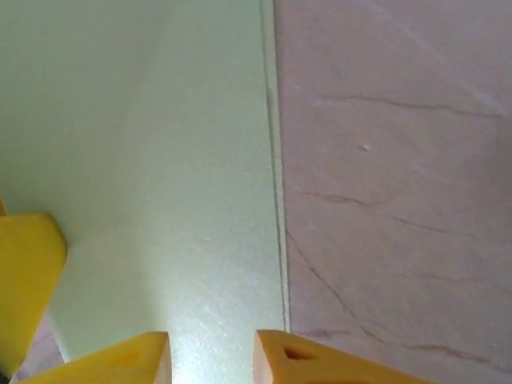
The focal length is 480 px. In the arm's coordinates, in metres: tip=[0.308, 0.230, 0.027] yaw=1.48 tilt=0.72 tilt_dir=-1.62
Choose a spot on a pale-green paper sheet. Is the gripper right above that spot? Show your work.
Pale-green paper sheet: at (103, 7)
Where the gripper would land: (259, 312)
Error right in the image ≈ -0.037 m
Error up in the image ≈ 0.060 m
Image right, in the arm's axes = (cos(yaw), sin(yaw)) = (cos(1.48), sin(1.48)) = (0.091, 0.996)
Image up, in the arm's axes = (-sin(yaw), cos(yaw)) = (-0.996, 0.091)
Move = error right · image right + error up · image up = -0.037 · (0.091, 0.996) + 0.060 · (-0.996, 0.091) = (-0.063, -0.031) m
New position = tip + move = (0.308, 0.230) + (-0.063, -0.031) = (0.245, 0.199) m
Distance to move = √((-0.063)² + (-0.031)²) = 0.070 m
Lined up (within 0.02 m)? 0.070 ≥ 0.02, so no
